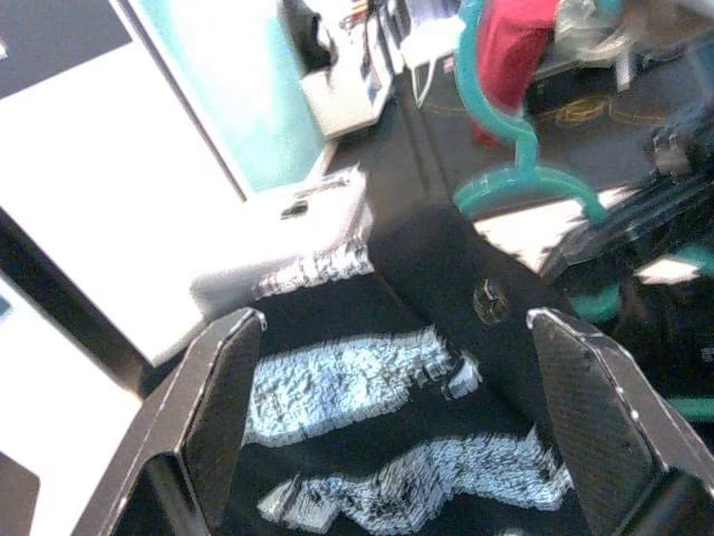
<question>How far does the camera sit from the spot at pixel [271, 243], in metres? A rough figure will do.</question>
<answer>1.14 metres</answer>
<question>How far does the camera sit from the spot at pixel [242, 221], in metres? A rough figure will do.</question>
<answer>1.31 metres</answer>
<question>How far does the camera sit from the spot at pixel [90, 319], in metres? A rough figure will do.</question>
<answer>1.02 metres</answer>
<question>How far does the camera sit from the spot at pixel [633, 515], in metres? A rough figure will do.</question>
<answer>0.07 metres</answer>
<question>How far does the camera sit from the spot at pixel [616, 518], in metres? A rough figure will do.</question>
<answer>0.08 metres</answer>
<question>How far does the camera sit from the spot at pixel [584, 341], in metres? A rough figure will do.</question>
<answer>0.09 metres</answer>
